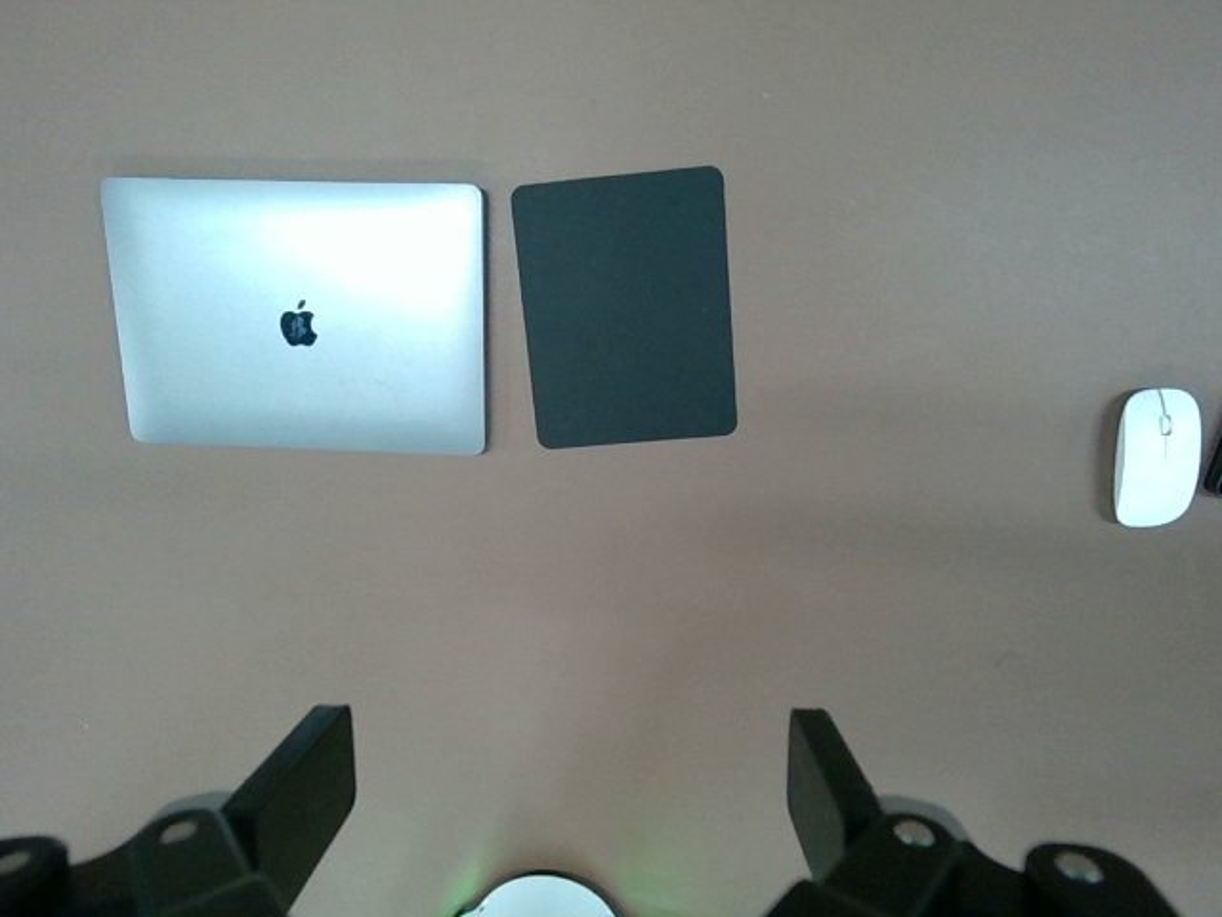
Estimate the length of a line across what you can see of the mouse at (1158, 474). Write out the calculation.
Real span: about 11.1 cm
Edge pixels: (1158, 388), (1158, 526)
Span in pixels = 526 - 388 = 138 px
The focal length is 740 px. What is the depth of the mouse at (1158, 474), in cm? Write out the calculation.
Distance = focal length * real span / span in pixels = 740 * 11.1 / 138 = 59.5 cm
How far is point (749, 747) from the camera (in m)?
0.671
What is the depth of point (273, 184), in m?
0.574
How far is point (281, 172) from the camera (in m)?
0.577
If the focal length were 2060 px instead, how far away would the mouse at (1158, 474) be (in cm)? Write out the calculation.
Distance = focal length * real span / span in pixels = 2060 * 11.1 / 138 = 165.7 cm
